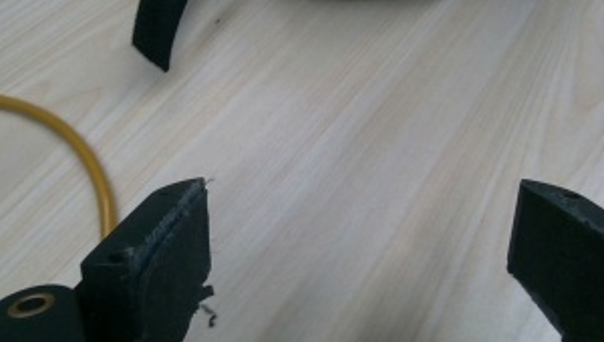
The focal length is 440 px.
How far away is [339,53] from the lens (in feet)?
0.619

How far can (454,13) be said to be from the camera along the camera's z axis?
0.651 ft

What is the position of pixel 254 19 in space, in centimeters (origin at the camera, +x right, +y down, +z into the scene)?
(-2.1, -6.9, 20.2)

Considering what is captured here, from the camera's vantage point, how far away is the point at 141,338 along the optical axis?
0.220 ft

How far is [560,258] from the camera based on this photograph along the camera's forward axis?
0.079 m

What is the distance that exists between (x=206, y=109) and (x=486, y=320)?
126 mm

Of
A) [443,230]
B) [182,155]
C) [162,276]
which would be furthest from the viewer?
[182,155]

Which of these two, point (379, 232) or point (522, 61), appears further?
point (522, 61)

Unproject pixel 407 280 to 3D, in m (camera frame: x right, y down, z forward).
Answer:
(0.034, 0.035, 0.137)

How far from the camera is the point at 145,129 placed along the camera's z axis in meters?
0.173

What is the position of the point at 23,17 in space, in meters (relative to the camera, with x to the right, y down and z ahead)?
(-0.130, -0.072, 0.210)

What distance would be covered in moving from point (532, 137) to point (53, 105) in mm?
190

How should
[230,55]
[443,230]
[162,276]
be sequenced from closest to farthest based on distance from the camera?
1. [162,276]
2. [443,230]
3. [230,55]

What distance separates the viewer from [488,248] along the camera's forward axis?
141 mm

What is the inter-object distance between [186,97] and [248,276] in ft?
0.264

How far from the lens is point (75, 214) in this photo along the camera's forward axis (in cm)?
15.5

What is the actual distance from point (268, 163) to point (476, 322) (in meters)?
0.088

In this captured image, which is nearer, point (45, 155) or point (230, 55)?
point (45, 155)

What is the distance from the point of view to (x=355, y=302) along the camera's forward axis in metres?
0.135

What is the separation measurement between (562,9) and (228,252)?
0.605 feet

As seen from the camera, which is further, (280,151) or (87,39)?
(87,39)

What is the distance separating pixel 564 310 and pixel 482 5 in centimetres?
16.4

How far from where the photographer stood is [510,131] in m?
0.164
